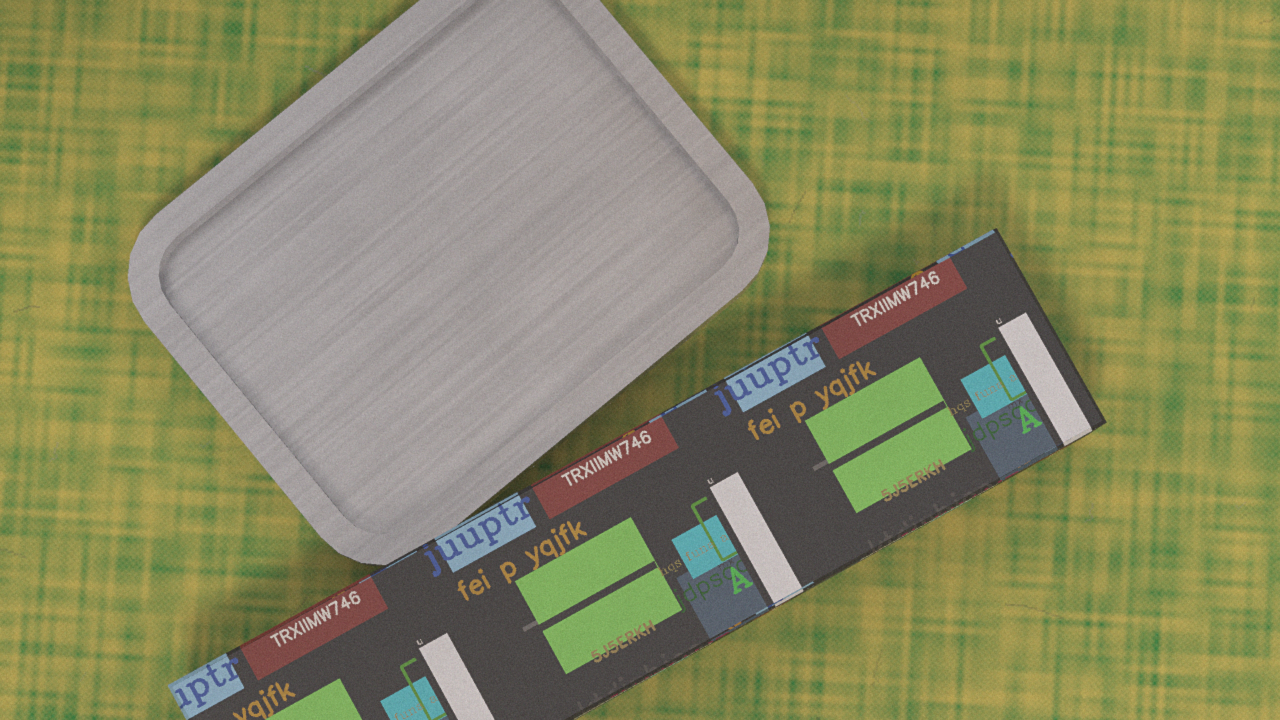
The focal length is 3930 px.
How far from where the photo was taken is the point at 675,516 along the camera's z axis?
0.827 meters

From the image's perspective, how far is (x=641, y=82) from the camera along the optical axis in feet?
2.825

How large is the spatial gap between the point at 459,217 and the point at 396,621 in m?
0.096

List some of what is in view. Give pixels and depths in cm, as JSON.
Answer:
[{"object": "tray", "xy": [447, 262], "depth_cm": 86.6}]

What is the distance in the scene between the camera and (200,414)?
2.840ft

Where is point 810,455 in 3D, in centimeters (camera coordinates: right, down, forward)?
(3.6, 2.0, 82.9)

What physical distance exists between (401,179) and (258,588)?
3.75 inches

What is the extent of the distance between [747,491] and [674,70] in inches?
4.07

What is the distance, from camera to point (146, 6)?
874 mm

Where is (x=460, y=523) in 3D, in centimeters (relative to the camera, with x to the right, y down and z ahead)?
(-3.9, 3.6, 85.5)

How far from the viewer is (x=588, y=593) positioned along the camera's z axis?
2.710 ft

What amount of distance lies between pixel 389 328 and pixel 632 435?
0.223 feet

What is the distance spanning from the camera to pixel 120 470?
86.4 centimetres

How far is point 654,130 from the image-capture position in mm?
869

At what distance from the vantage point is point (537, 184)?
86.7cm
